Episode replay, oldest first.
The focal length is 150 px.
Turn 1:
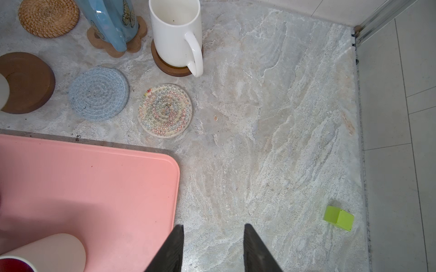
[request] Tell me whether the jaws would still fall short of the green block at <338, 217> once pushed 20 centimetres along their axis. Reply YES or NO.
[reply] NO.
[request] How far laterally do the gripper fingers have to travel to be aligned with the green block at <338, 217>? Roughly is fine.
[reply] Right: 24 centimetres.
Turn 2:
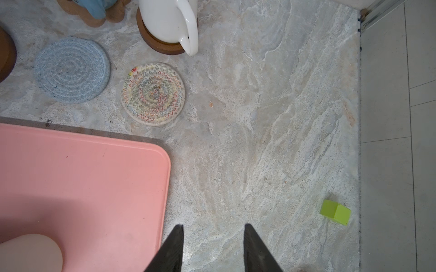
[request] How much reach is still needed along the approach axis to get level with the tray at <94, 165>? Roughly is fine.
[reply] 14 centimetres.
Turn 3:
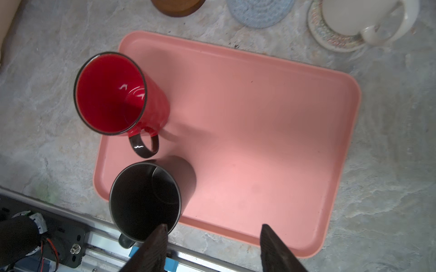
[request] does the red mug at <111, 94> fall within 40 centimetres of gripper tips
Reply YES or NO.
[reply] YES.
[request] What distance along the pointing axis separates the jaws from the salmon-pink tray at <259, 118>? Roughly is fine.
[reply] 18 centimetres.
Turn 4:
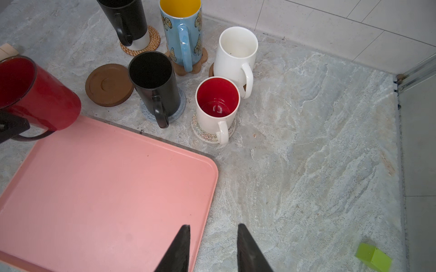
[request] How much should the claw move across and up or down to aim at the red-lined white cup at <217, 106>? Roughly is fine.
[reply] Right: 2 centimetres, up: 0 centimetres.
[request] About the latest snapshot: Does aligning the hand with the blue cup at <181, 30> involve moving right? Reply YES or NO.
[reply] NO.
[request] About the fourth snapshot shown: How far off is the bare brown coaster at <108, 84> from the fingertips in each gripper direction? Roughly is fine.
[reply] Left: 24 centimetres, up: 5 centimetres, forward: 34 centimetres.
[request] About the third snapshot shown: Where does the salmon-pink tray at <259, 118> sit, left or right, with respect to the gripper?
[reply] Right.
